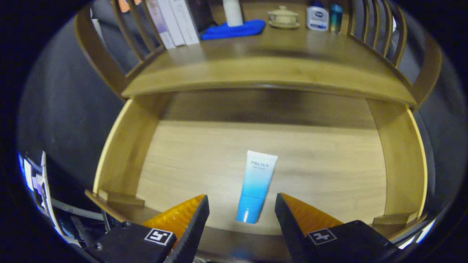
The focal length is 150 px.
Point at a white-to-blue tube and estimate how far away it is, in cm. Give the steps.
Location: (256, 186)
Endpoints: (242, 185), (268, 190)
Span in pixels = √((268 - 242)² + (190 - 185)²) = 26 px
Real span ≈ 3.7 cm
Depth = focal length · real span / span in pixels = 150 · 3.7 / 26 = 21.3 cm
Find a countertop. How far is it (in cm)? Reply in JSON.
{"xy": [269, 66], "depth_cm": 17.9}
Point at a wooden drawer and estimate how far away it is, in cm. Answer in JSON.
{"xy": [126, 154], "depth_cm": 21.2}
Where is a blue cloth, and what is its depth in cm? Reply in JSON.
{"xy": [233, 29], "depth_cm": 26.1}
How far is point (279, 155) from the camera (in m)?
0.24
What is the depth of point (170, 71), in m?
0.21
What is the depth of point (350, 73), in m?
0.16
